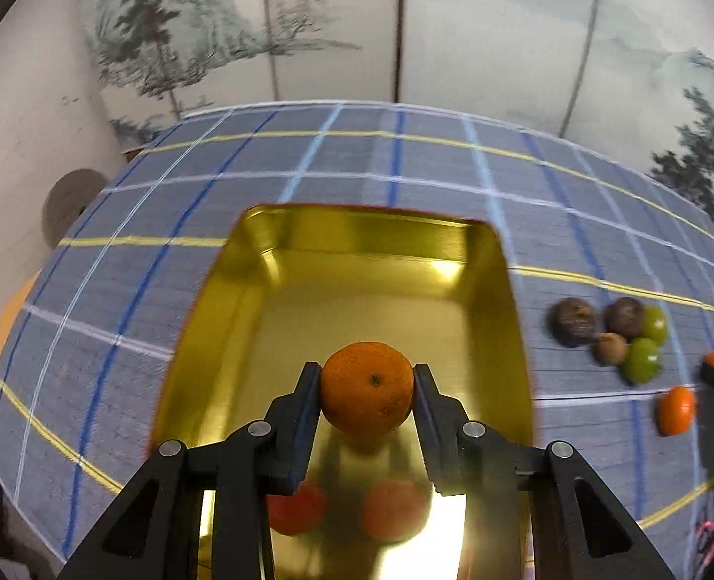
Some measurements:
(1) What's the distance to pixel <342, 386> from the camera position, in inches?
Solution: Its depth is about 4.0 in.
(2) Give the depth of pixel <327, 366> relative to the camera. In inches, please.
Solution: Estimated at 4.3 in.
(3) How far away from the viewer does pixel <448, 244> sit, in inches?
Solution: Pixel <448, 244> sits about 8.1 in away.
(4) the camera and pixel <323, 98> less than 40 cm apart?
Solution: Nope.
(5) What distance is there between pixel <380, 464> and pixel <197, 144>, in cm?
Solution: About 47.1 cm.
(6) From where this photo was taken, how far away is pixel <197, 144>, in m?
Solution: About 0.379 m.
